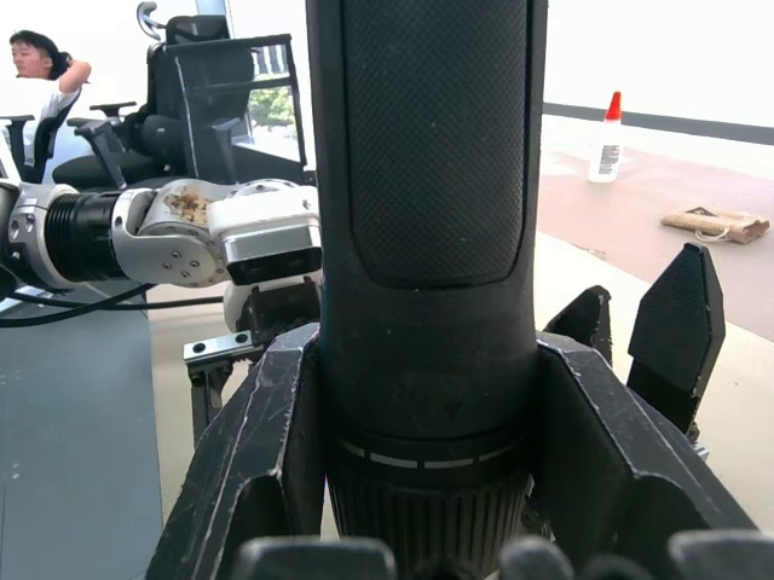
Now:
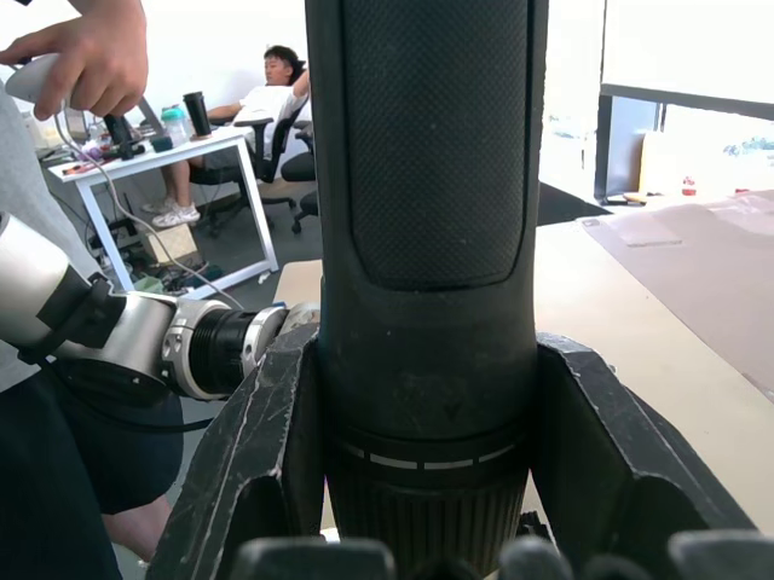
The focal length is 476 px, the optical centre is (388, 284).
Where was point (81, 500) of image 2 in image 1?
out of view
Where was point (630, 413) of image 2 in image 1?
on the gripper
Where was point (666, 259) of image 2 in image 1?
hidden
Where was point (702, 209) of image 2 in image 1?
hidden
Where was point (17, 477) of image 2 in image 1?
out of view
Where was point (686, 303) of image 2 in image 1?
hidden
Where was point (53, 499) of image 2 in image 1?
out of view
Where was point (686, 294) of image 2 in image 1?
hidden
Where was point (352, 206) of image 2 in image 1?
on the gripper
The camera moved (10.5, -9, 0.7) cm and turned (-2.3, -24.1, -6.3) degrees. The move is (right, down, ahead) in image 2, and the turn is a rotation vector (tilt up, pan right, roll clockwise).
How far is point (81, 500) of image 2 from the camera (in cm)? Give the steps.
Same point in image 1: out of view, so can't triangulate
Depth ≈ 56.7 cm
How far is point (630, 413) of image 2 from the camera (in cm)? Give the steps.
Same point in image 1: it moves with the camera, so can't triangulate
Depth ≈ 6.3 cm
